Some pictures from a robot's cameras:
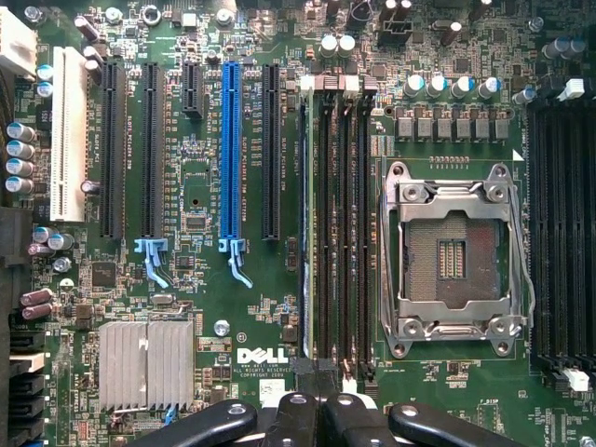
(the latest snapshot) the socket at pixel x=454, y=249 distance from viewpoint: 0.194 meters
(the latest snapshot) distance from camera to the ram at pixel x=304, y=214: 0.190 meters
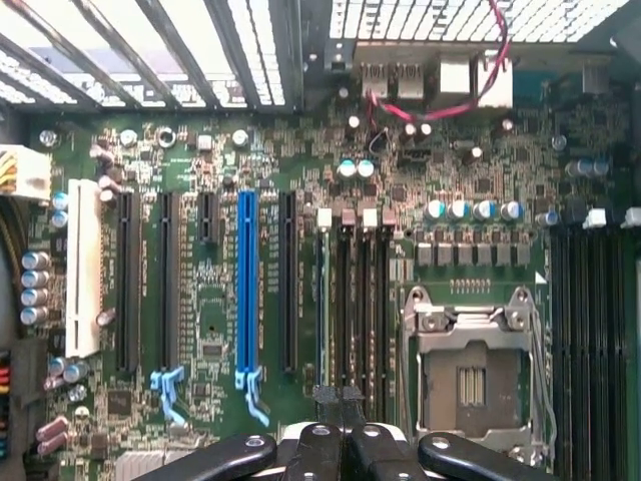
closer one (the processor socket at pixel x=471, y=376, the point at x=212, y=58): the point at x=212, y=58
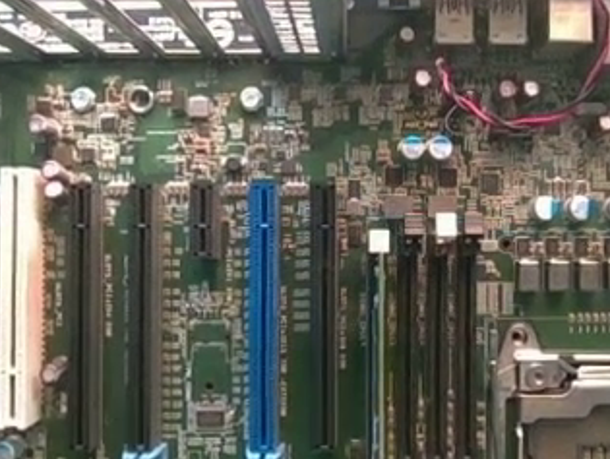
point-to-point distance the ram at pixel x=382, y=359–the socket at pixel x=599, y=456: 0.083 meters
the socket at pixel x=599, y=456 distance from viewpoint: 0.259 meters
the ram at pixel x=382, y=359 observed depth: 0.260 meters
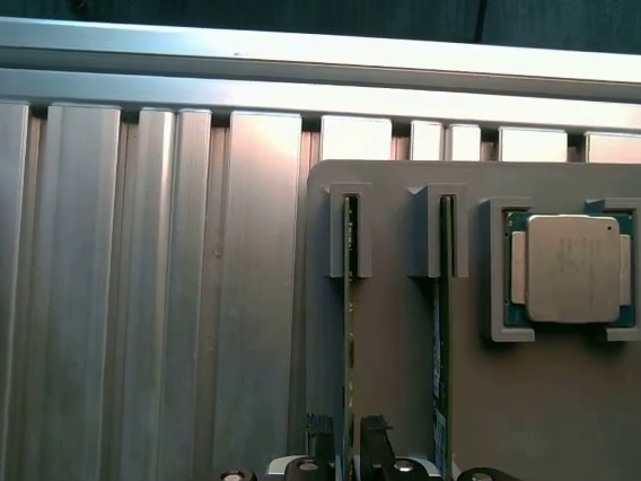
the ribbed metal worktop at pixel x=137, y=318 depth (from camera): 0.192 meters
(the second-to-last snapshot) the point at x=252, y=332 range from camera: 0.261 meters
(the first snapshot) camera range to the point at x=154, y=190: 0.187 meters
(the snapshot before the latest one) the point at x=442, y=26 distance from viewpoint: 0.248 meters
